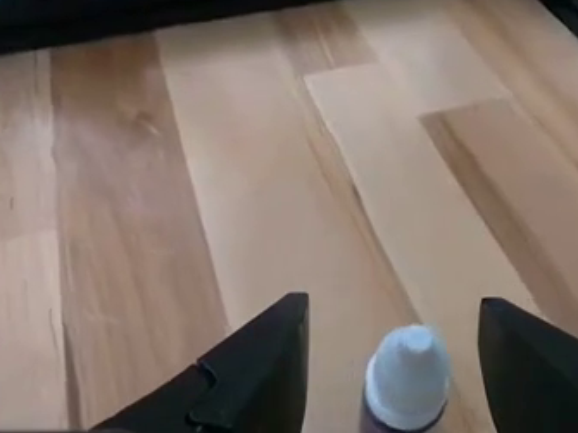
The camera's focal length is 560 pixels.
Q1. Of the two, the spot at pixel (532, 183) and the spot at pixel (314, 33), which one is farther back?
A1. spot at pixel (314, 33)

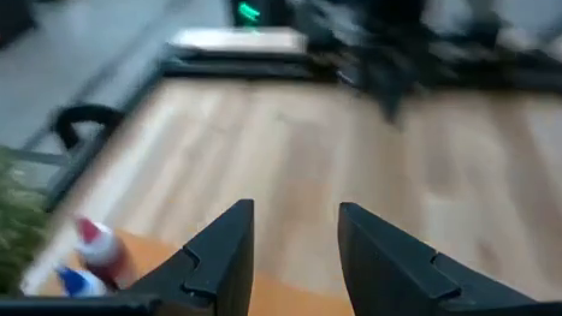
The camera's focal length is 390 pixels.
Q2. Of the two, the spot at pixel (72, 69) and the spot at pixel (442, 117), which one is farther back?
A2. spot at pixel (72, 69)

